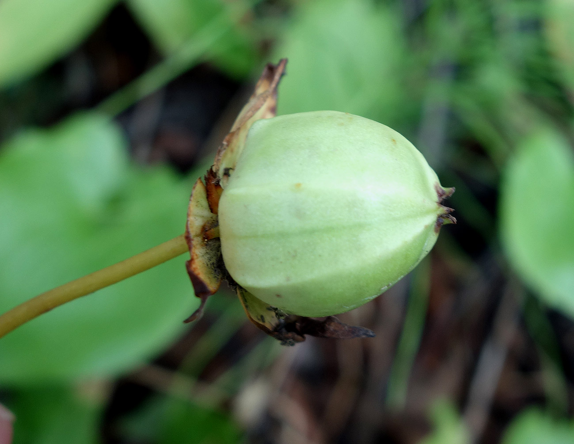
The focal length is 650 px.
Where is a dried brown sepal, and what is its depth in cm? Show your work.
Position in the image: (203, 247)
Edge pixels: (199, 178), (200, 315)
Size in the image = sqrt((200 - 199)^2 + (315 - 178)^2) = 137 px
Actual size ≈ 1.2 cm
Distance from the camera = focal length * actual size / size in the image = 650 * 1.2 / 137 = 5.7 cm
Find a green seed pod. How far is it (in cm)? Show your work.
Position in the image: (326, 212)
Edge pixels: (222, 240), (452, 190)
Size in the image = sqrt((452 - 222)^2 + (240 - 190)^2) = 235 px
Actual size ≈ 1.9 cm
Distance from the camera = focal length * actual size / size in the image = 650 * 1.9 / 235 = 5.3 cm
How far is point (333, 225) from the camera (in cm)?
5.2
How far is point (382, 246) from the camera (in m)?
0.05
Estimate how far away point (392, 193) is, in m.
0.05
